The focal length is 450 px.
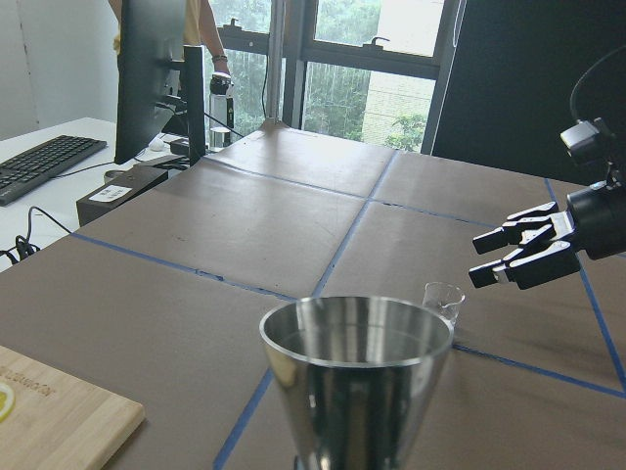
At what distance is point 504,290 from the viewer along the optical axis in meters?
0.71

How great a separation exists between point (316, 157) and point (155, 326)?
2.360 feet

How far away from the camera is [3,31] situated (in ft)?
6.23

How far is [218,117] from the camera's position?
4.308 ft

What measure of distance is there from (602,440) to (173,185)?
2.616 feet

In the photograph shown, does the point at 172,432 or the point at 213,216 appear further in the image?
the point at 213,216

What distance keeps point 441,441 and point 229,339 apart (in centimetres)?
26.0

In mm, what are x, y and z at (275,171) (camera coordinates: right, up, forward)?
(-88, 151, 1044)

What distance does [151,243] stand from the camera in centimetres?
71.5

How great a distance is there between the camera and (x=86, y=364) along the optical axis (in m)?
0.49

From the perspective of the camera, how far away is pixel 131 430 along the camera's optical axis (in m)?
0.42

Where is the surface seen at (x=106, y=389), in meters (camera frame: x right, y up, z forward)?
(-0.211, -0.154, 0.462)

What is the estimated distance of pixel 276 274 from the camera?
0.68 m

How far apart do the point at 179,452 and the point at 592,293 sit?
65.6 cm

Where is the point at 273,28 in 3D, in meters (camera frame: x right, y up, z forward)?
(-0.108, 0.561, 1.223)

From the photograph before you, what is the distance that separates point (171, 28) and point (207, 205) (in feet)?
1.52

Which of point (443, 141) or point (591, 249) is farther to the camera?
point (443, 141)

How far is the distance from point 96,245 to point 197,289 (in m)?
0.20

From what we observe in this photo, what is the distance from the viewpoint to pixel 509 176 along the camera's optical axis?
3.918ft

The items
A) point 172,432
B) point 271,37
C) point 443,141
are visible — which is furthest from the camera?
point 443,141

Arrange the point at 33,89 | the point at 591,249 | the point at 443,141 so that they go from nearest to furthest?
the point at 591,249
the point at 443,141
the point at 33,89

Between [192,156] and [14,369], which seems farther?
[192,156]

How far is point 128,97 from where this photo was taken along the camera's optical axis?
0.85m
